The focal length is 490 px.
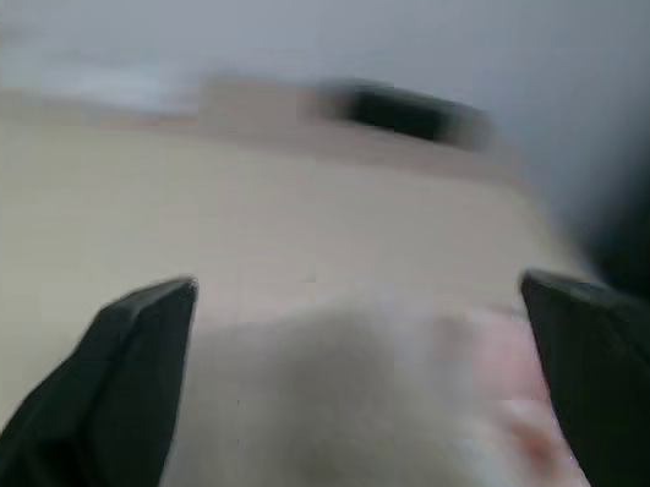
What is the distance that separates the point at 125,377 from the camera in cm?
6.5

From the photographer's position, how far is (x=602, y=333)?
73mm

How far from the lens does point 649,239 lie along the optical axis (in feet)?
3.01

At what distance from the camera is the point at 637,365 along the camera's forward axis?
0.217ft

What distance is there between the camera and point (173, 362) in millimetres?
86

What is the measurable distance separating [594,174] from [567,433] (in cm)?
95.6

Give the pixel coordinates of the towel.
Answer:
(340,434)

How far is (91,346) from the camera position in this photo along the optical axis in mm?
65

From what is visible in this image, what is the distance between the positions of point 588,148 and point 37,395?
997mm

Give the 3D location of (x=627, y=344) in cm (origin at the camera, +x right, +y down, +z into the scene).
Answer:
(4.3, 1.4, 6.9)

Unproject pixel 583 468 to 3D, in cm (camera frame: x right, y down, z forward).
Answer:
(4.3, 3.8, 8.0)

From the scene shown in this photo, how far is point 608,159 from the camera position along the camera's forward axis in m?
0.91

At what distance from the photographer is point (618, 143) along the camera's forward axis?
901 millimetres
